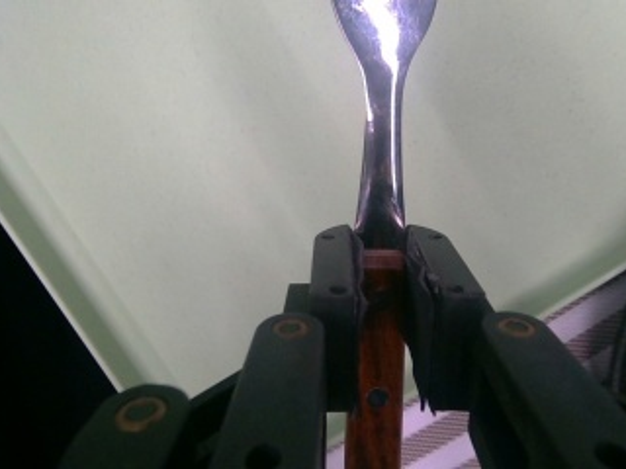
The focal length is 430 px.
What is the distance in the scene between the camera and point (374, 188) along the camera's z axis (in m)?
0.091

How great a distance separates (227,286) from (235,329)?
1.9 cm

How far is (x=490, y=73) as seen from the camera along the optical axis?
0.167 meters

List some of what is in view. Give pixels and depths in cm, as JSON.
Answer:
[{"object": "fork", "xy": [382, 147], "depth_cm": 8.8}]

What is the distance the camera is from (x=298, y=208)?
0.181 meters

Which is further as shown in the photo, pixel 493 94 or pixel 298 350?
pixel 493 94

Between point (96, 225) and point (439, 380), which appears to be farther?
point (96, 225)

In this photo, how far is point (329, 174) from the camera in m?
0.178

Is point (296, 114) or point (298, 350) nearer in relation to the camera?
point (298, 350)

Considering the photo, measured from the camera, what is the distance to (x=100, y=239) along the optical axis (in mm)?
191

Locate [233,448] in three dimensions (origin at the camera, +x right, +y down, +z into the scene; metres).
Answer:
(-0.009, 0.023, 0.047)

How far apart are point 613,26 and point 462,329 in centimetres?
16.3

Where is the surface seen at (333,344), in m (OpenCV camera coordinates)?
(0.004, 0.019, 0.073)

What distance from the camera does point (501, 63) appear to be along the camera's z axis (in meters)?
0.166

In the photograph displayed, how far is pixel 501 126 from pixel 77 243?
0.187 metres

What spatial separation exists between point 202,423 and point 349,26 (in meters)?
0.077

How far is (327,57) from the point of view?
0.174 meters

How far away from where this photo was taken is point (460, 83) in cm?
16.9
